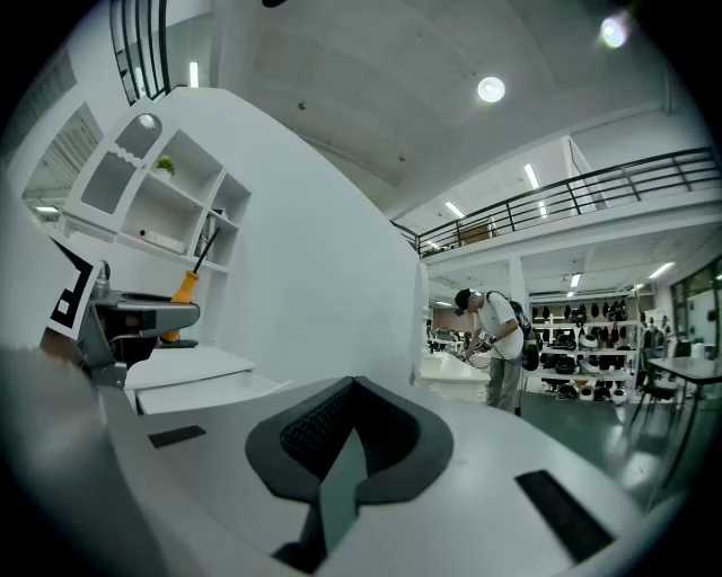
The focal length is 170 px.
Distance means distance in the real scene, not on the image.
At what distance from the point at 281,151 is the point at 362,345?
2.253m

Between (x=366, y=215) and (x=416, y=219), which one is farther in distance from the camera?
(x=416, y=219)

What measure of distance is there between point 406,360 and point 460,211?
17.340 ft

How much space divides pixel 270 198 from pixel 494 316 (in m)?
2.390

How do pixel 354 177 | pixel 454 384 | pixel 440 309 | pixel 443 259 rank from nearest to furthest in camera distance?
pixel 454 384 < pixel 443 259 < pixel 354 177 < pixel 440 309

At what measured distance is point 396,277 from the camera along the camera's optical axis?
2.127m

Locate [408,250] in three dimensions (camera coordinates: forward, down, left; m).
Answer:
(2.334, -0.610, -0.713)

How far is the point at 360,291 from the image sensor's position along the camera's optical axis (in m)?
1.788

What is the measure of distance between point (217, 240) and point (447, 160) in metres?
5.543

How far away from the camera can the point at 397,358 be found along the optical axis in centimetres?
201.3

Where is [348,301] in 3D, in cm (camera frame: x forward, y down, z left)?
(169.4, 8.2, 11.0)

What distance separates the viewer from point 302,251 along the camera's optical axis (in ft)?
4.864

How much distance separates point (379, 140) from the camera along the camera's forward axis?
12.211ft

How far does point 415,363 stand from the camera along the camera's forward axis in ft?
3.664

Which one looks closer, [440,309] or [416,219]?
[416,219]

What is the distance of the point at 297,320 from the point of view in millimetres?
1398

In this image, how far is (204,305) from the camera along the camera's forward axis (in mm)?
953
